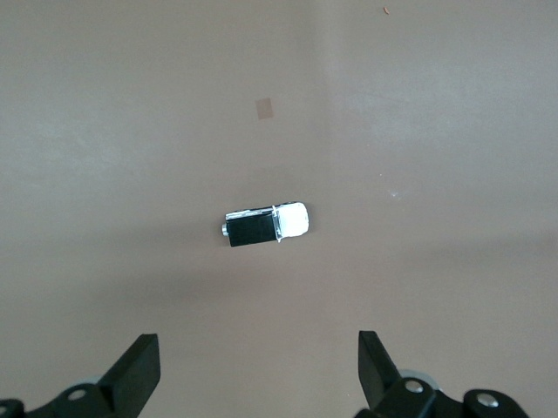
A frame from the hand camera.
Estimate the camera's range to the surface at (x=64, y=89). approx. 0.525 m
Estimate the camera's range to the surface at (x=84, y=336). approx. 0.586 m
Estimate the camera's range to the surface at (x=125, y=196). approx. 0.549 m
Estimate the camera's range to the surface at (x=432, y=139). approx. 0.528 m
